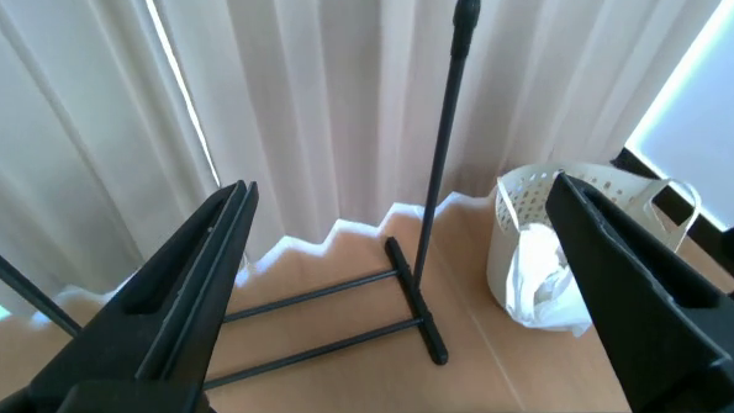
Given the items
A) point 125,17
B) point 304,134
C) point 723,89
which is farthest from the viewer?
point 723,89

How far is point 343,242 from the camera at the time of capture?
4.341 feet

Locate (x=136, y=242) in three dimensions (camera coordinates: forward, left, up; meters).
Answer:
(0.999, 0.567, -0.088)

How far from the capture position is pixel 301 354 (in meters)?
1.062

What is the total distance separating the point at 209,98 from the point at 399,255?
704 millimetres

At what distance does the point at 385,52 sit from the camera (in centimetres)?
89.2

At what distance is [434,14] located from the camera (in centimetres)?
89.8

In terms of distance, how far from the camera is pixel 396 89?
1.014 metres

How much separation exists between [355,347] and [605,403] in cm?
64.1

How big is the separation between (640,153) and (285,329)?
4.502ft

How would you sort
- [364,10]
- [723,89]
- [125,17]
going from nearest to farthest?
1. [125,17]
2. [364,10]
3. [723,89]

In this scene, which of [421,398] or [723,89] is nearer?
[421,398]

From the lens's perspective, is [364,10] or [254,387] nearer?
[364,10]

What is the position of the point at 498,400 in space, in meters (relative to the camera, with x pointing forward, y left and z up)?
(0.997, -0.330, -0.484)

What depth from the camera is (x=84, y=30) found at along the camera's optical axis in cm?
70.0

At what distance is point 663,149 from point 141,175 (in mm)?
1594

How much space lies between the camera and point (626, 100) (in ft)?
4.258

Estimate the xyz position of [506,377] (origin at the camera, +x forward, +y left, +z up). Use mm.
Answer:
(1034, -361, -443)

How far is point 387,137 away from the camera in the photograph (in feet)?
3.641

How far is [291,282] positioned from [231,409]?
0.373 metres

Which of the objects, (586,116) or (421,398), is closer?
(421,398)

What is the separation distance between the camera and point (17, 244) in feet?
3.171

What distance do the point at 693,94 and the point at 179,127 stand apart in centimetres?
145.7
